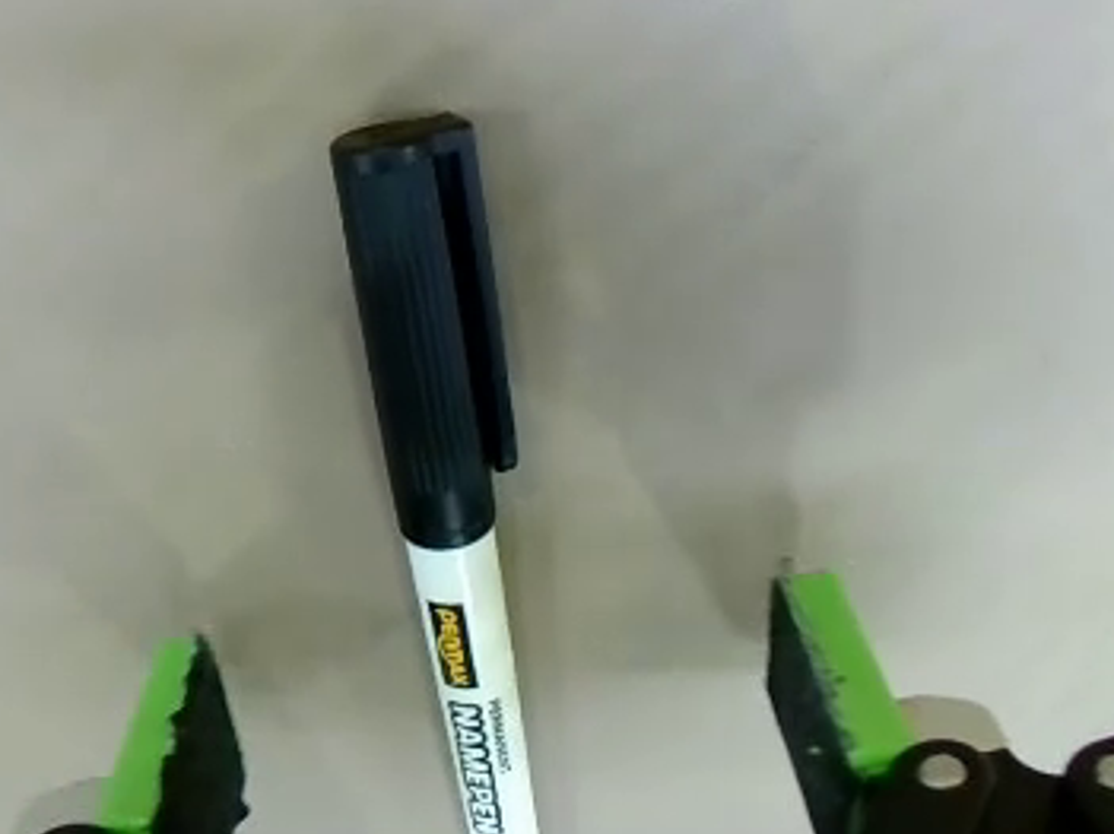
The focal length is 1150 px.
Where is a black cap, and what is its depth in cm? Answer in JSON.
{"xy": [407, 182], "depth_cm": 12.3}
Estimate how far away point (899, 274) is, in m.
0.136
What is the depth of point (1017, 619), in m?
0.155
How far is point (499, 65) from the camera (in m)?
0.128
